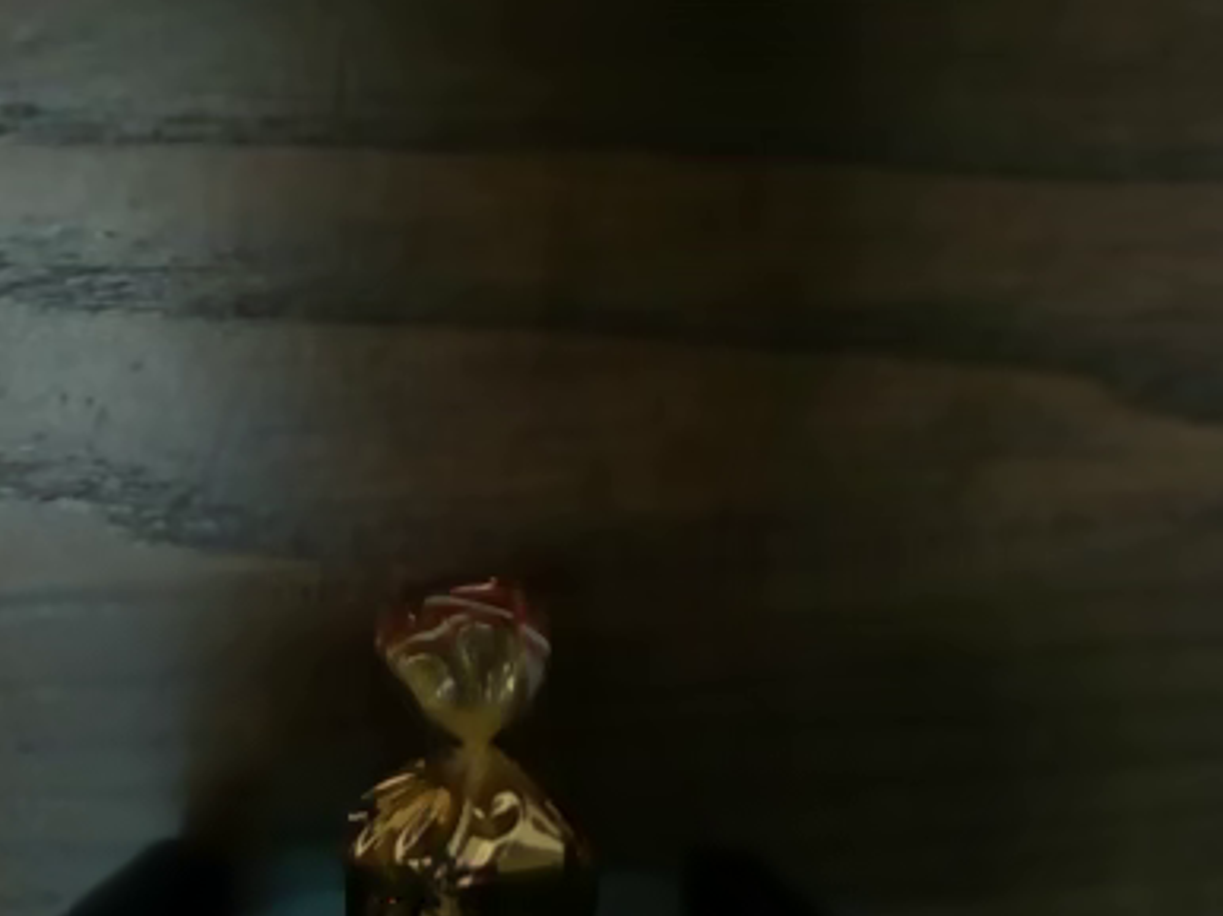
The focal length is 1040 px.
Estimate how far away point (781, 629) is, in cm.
9.2
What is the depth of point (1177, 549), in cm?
8.9
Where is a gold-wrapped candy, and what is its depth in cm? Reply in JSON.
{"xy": [470, 879], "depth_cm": 8.2}
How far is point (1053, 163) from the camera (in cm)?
8.3
